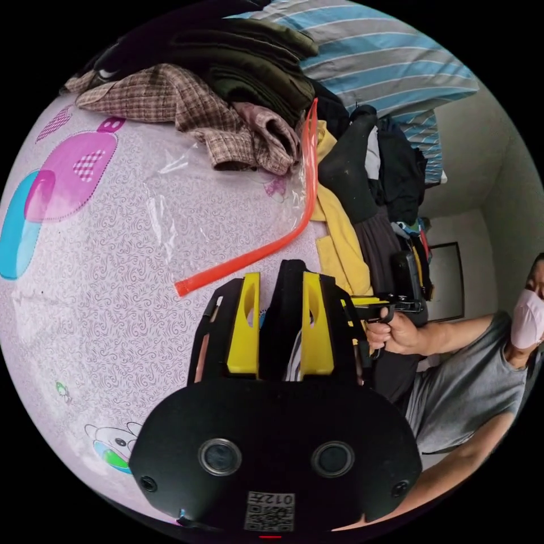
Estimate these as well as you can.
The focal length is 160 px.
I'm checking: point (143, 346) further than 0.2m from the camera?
Nope.

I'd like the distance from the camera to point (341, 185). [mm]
Point (341, 185) sits about 353mm away.

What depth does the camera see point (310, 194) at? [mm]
About 283mm from the camera.

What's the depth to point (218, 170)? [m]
Point (218, 170) sits about 0.189m away.

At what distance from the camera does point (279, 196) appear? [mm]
Looks like 267mm.

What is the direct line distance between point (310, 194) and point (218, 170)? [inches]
It's about 6.9in.

